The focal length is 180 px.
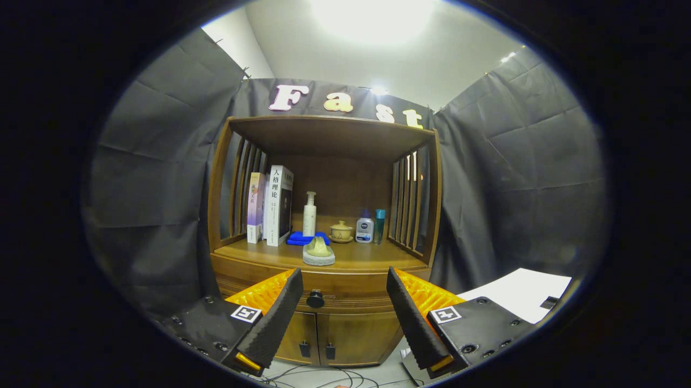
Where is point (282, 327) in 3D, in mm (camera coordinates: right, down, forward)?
(-41, 88, 74)

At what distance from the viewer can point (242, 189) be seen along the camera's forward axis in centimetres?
47.3

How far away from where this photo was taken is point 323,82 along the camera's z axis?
1092 mm

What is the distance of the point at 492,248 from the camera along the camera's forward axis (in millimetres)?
738

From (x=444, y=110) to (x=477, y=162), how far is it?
76.8 centimetres

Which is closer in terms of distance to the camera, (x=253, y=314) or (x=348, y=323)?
(x=253, y=314)

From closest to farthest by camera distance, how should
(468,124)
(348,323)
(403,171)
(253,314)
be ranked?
(253,314)
(348,323)
(403,171)
(468,124)

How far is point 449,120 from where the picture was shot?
4.140ft

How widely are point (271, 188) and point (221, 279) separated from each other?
0.324m

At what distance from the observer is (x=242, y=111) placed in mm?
896

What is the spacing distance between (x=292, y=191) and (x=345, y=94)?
100.8 centimetres

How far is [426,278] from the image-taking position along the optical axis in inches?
13.89

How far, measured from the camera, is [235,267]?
31.6 cm

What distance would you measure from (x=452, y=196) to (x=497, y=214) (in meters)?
0.382

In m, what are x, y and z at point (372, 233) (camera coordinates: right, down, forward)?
(0.078, 0.130, 0.616)

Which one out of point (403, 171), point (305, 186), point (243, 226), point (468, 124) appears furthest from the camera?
point (468, 124)

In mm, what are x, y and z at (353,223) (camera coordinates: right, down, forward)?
(13, 103, 708)

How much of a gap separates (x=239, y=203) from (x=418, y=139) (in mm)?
575

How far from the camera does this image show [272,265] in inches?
13.24

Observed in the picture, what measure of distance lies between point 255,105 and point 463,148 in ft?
5.169

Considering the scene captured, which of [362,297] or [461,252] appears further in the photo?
[461,252]

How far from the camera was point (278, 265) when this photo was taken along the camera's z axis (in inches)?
13.28

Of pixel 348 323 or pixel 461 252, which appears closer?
pixel 348 323
